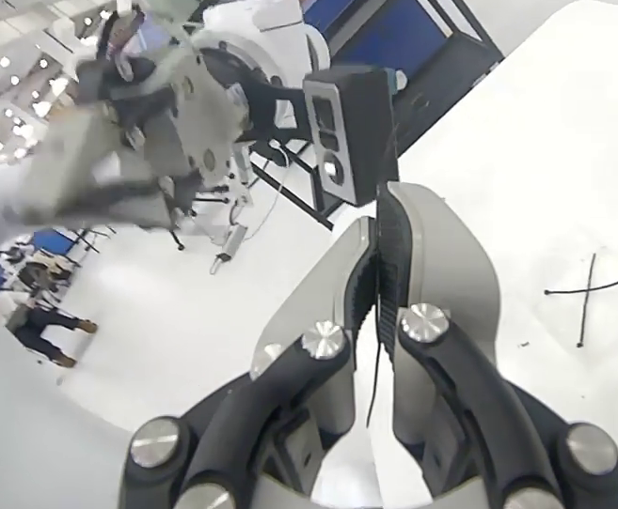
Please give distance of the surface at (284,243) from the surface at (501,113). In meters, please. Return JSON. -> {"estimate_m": 2.2}
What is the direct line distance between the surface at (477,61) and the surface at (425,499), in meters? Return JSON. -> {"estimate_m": 1.3}
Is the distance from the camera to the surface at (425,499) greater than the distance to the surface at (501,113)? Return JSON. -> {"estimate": false}
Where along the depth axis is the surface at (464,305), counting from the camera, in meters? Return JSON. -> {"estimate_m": 0.1}
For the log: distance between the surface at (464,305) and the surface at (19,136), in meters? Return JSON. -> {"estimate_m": 7.2}
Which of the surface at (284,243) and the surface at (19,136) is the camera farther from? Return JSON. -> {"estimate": "surface at (19,136)"}
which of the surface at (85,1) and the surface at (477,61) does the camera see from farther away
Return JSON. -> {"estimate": "surface at (85,1)"}
